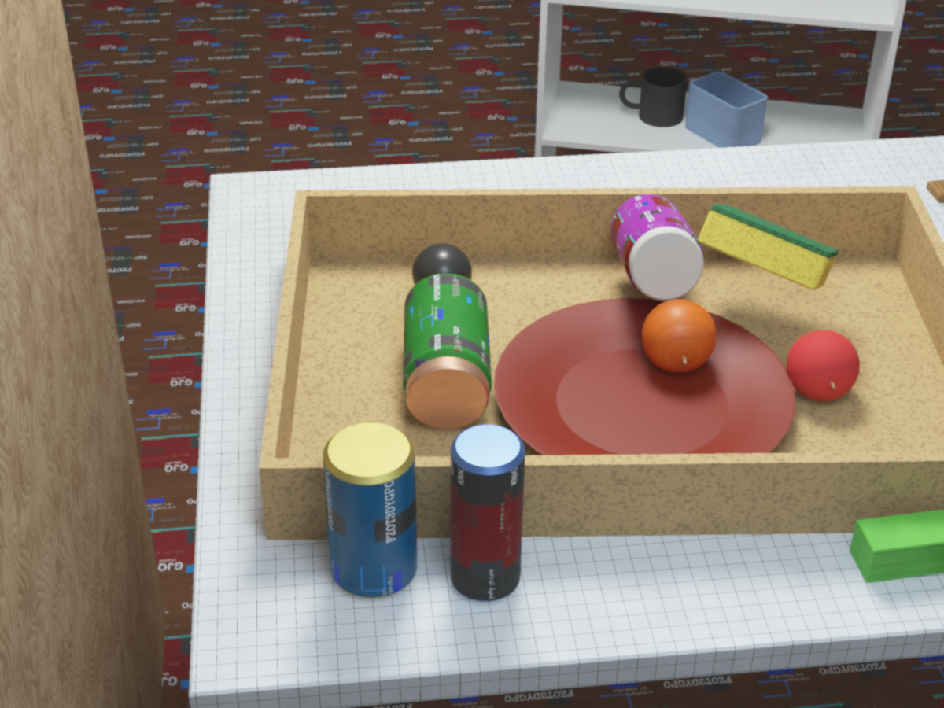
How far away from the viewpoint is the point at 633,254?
1.30m

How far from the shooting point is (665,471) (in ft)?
3.71

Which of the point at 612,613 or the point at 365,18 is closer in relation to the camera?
the point at 612,613

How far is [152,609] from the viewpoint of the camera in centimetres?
188.0

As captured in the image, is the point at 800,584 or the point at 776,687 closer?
the point at 800,584

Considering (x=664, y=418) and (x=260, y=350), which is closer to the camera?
(x=664, y=418)

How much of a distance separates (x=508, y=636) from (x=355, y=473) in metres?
0.17

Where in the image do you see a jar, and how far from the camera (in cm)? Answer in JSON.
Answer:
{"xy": [657, 247], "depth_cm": 129.8}

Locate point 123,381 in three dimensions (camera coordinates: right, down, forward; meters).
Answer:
(-0.409, 0.033, 1.755)

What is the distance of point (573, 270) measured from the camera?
57.47 inches

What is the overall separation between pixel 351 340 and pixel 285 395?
0.532 feet

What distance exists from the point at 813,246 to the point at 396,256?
0.41 m

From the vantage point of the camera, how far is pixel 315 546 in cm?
116.0

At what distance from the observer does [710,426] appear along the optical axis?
4.157ft

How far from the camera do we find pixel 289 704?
1.06m

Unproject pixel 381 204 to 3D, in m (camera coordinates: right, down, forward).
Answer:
(-0.087, -0.144, 1.436)

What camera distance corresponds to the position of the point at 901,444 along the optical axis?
1.26 meters

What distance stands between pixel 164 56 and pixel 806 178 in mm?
2100
